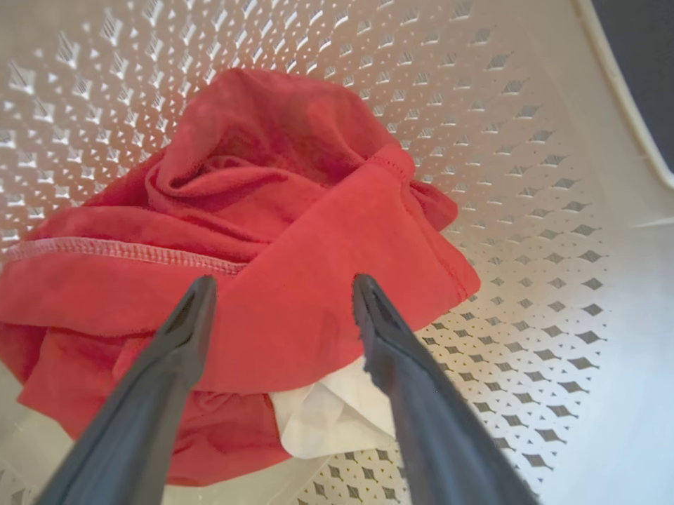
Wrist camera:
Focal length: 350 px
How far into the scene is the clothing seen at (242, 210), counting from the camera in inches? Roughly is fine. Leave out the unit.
6
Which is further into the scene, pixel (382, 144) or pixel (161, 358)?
pixel (382, 144)
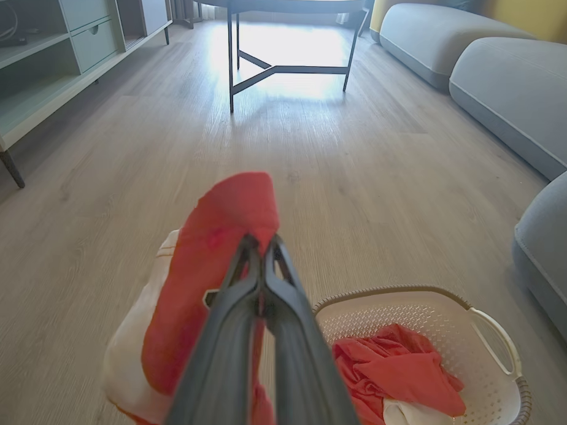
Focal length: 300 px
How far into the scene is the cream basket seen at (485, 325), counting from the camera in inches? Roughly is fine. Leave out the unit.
20
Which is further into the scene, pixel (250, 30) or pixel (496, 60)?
pixel (250, 30)
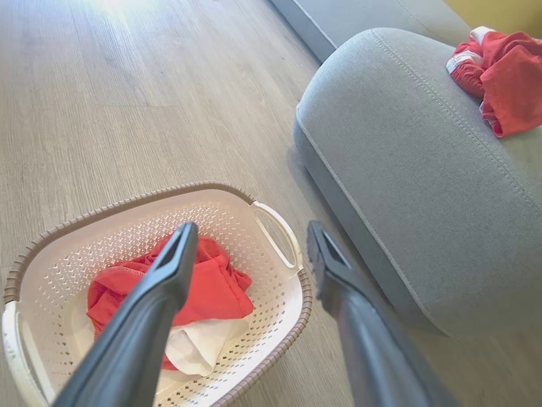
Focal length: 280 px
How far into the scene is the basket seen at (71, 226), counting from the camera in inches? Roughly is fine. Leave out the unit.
11
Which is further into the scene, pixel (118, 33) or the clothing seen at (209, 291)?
pixel (118, 33)
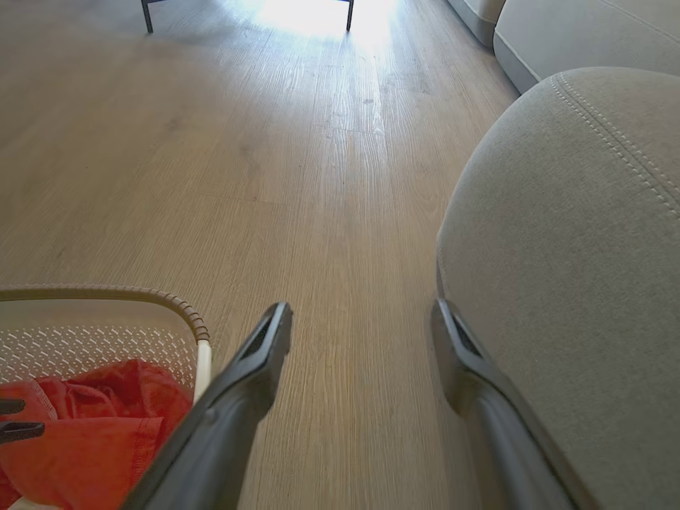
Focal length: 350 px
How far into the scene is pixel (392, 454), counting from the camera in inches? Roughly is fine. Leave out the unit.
15
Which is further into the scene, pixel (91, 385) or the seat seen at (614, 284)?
pixel (91, 385)
